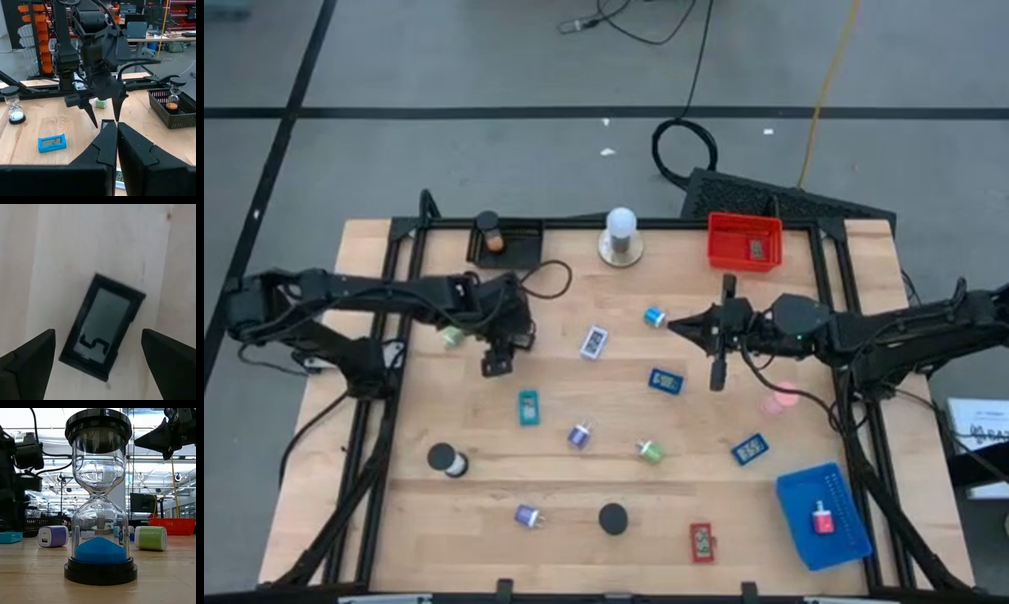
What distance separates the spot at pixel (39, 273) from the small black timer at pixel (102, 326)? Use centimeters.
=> ~5.9 cm
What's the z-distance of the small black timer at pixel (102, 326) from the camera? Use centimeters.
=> ~11.2 cm
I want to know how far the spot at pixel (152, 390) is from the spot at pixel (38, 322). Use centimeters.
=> ~9.2 cm
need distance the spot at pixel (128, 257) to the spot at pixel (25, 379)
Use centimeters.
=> ~9.7 cm
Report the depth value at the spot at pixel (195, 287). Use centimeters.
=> ~12.2 cm
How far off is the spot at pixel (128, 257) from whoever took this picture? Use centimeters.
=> ~12.3 cm
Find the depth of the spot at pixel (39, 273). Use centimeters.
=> ~12.4 cm
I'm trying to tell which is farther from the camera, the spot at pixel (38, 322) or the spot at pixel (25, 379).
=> the spot at pixel (38, 322)
